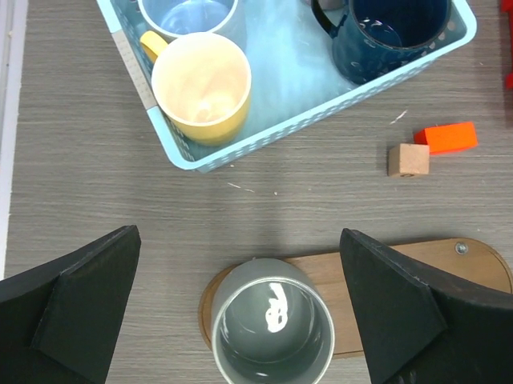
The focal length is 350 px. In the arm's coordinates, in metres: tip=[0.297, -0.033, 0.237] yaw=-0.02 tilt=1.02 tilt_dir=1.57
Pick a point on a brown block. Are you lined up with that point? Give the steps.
Brown block: at (408, 155)
Where the gripper would land if lowered straight down: (244, 241)
Error right in the image ≈ 0.164 m
Error up in the image ≈ 0.085 m
Image right, in the arm's axes = (cos(yaw), sin(yaw)) = (cos(-0.02), sin(-0.02)) = (1.000, -0.020)
Image up, in the arm's axes = (-sin(yaw), cos(yaw)) = (0.020, 1.000)
Move = error right * image right + error up * image up = 0.164 * (1.000, -0.020) + 0.085 * (0.020, 1.000) = (0.166, 0.082) m
Target = tip + move = (0.297, -0.033) + (0.166, 0.082) = (0.463, 0.049) m
Length of the move = sqrt(0.166^2 + 0.082^2) = 0.185 m
Lined up (within 0.02 m)? 0.185 >= 0.02, so no
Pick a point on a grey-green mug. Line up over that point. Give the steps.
Grey-green mug: at (271, 319)
Where the gripper would land if lowered straight down: (244, 241)
Error right in the image ≈ 0.028 m
Error up in the image ≈ -0.075 m
Image right, in the arm's axes = (cos(yaw), sin(yaw)) = (cos(-0.02), sin(-0.02)) = (1.000, -0.020)
Image up, in the arm's axes = (-sin(yaw), cos(yaw)) = (0.020, 1.000)
Move = error right * image right + error up * image up = 0.028 * (1.000, -0.020) + (-0.075) * (0.020, 1.000) = (0.026, -0.076) m
Target = tip + move = (0.297, -0.033) + (0.026, -0.076) = (0.323, -0.109) m
Length of the move = sqrt(0.026^2 + (-0.076)^2) = 0.080 m
Already lined up (within 0.02 m)? 0.080 >= 0.02, so no
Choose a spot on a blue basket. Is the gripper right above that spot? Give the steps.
Blue basket: at (302, 91)
Where the gripper would land if lowered straight down: (244, 241)
Error right in the image ≈ 0.064 m
Error up in the image ≈ 0.164 m
Image right, in the arm's axes = (cos(yaw), sin(yaw)) = (cos(-0.02), sin(-0.02)) = (1.000, -0.020)
Image up, in the arm's axes = (-sin(yaw), cos(yaw)) = (0.020, 1.000)
Move = error right * image right + error up * image up = 0.064 * (1.000, -0.020) + 0.164 * (0.020, 1.000) = (0.067, 0.163) m
Target = tip + move = (0.297, -0.033) + (0.067, 0.163) = (0.364, 0.130) m
Length of the move = sqrt(0.067^2 + 0.163^2) = 0.176 m
Lined up (within 0.02 m)? 0.176 >= 0.02, so no
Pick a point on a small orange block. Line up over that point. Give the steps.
Small orange block: at (450, 138)
Where the gripper would land if lowered straight down: (244, 241)
Error right in the image ≈ 0.211 m
Error up in the image ≈ 0.105 m
Image right, in the arm's axes = (cos(yaw), sin(yaw)) = (cos(-0.02), sin(-0.02)) = (1.000, -0.020)
Image up, in the arm's axes = (-sin(yaw), cos(yaw)) = (0.020, 1.000)
Move = error right * image right + error up * image up = 0.211 * (1.000, -0.020) + 0.105 * (0.020, 1.000) = (0.213, 0.101) m
Target = tip + move = (0.297, -0.033) + (0.213, 0.101) = (0.510, 0.068) m
Length of the move = sqrt(0.213^2 + 0.101^2) = 0.236 m
Already lined up (within 0.02 m)? 0.236 >= 0.02, so no
